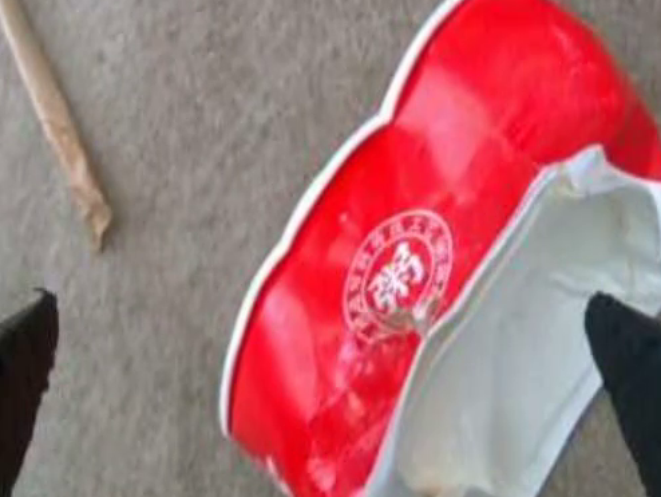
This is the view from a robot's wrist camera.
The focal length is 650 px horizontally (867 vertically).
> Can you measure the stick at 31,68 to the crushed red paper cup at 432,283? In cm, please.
About 26 cm.
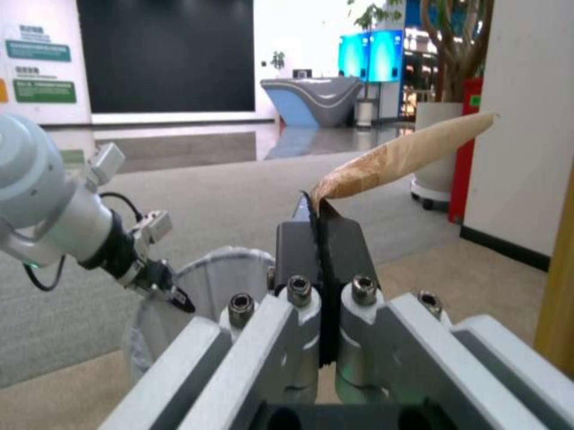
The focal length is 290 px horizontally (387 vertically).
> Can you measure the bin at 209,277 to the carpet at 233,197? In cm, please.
About 153 cm.
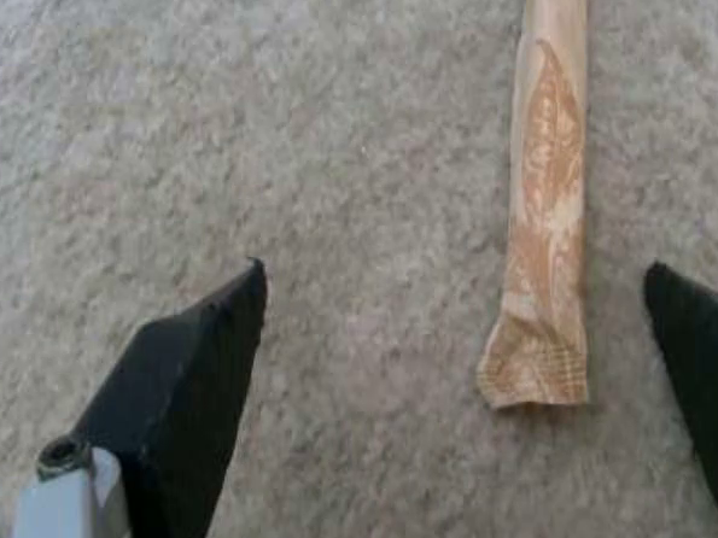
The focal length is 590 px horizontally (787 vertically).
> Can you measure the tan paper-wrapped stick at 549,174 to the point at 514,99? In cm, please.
About 3 cm.
